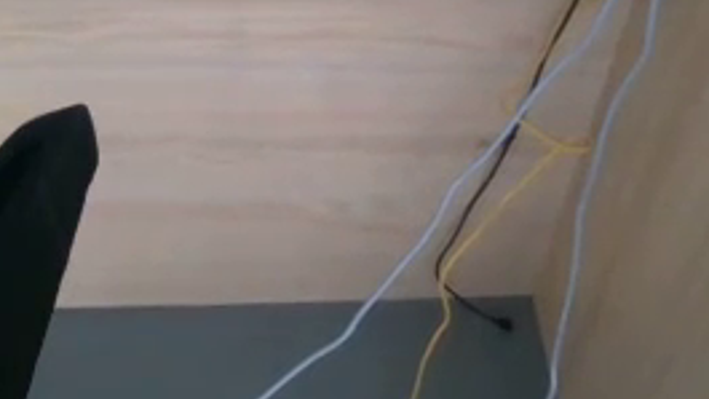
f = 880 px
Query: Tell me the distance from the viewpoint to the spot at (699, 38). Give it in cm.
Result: 74.6 cm
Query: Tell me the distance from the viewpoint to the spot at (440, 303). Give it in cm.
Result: 117.7 cm
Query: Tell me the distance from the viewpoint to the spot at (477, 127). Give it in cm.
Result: 99.0 cm
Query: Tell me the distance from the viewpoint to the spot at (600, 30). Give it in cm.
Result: 86.7 cm
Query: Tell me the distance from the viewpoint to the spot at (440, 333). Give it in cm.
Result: 115.6 cm
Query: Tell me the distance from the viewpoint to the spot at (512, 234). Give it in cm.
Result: 112.5 cm
